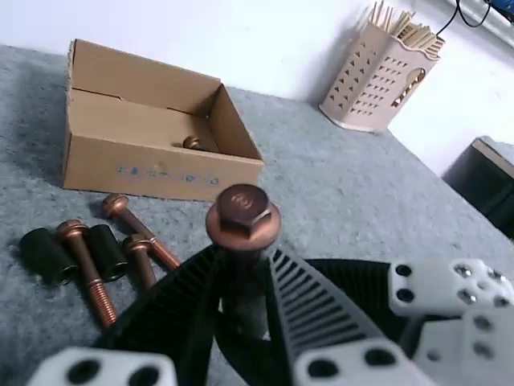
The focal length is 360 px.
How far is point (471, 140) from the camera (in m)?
1.078
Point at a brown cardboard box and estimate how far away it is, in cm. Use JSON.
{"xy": [134, 106], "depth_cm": 37.0}
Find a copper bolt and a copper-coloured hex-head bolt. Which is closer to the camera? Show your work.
Copper bolt: at (243, 220), depth ≈ 10.2 cm
Copper-coloured hex-head bolt: at (70, 231), depth ≈ 21.8 cm
Compare the depths: 10.2 < 21.8
Closer: copper bolt
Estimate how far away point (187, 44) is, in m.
0.468
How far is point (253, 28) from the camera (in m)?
0.503
